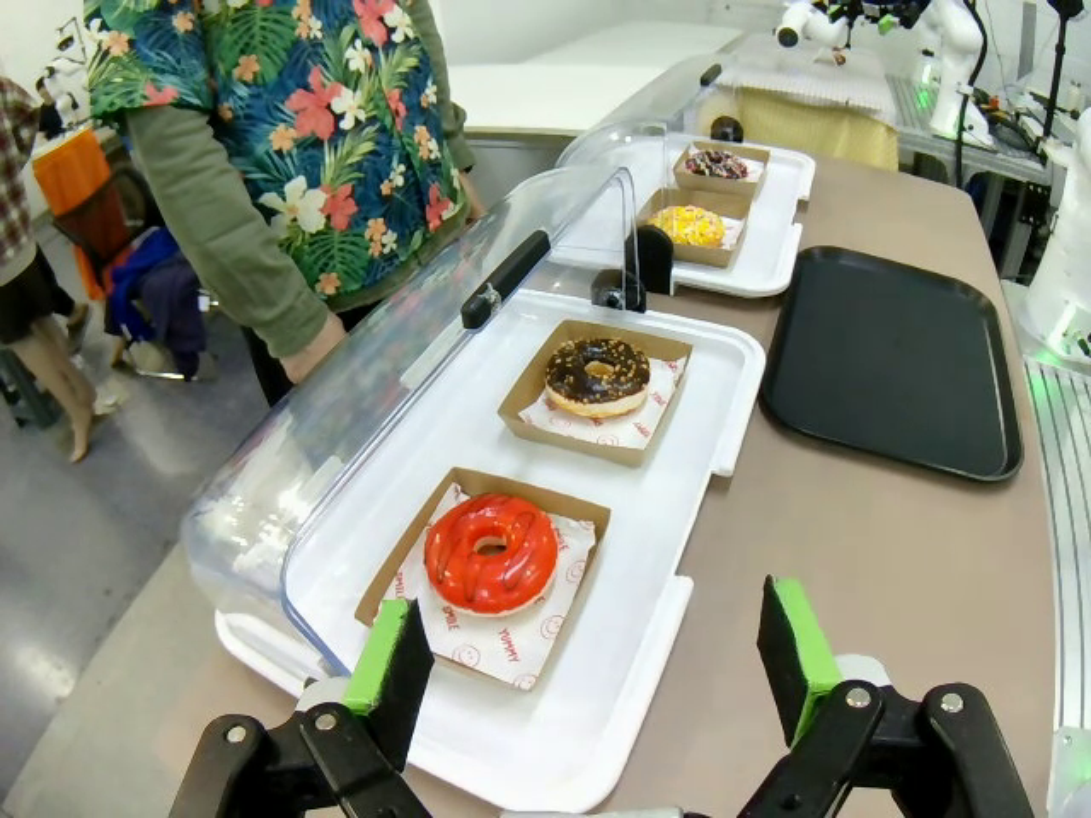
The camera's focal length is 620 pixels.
Q1. What is the camera-relative position of the white paper liner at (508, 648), in millimetres, with the axes x right, y down, z forward?
A1. (-24, 153, 392)

